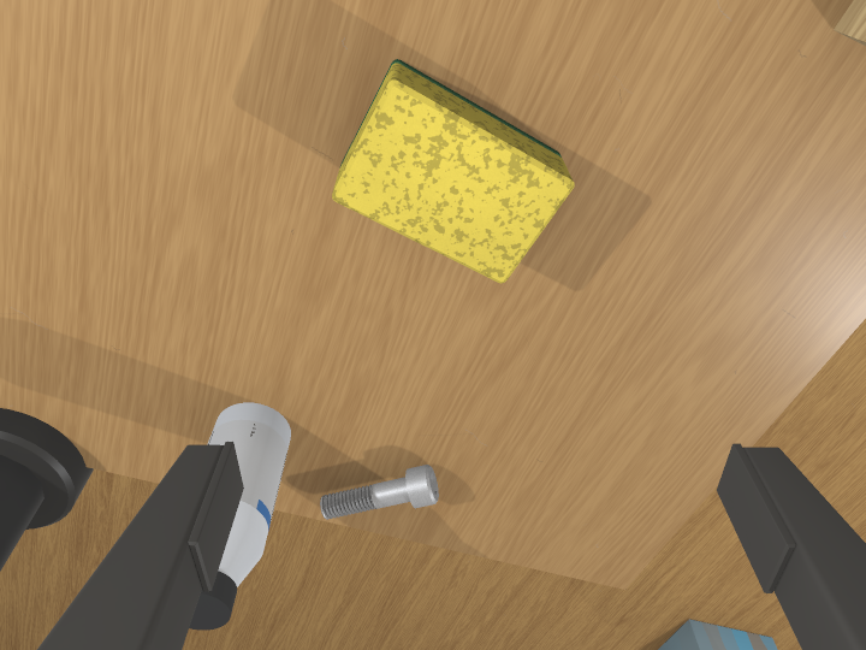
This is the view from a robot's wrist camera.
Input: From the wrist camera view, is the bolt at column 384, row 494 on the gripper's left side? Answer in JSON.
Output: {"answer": true}
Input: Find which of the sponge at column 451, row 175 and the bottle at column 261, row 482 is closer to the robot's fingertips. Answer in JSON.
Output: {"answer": "sponge"}
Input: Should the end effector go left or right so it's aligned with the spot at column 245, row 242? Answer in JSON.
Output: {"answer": "left"}
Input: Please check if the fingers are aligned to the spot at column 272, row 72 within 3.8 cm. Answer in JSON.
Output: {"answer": false}
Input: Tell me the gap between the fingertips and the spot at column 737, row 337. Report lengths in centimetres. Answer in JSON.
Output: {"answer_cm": 28.6}
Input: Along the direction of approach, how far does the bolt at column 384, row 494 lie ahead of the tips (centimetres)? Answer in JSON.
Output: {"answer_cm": 18.9}
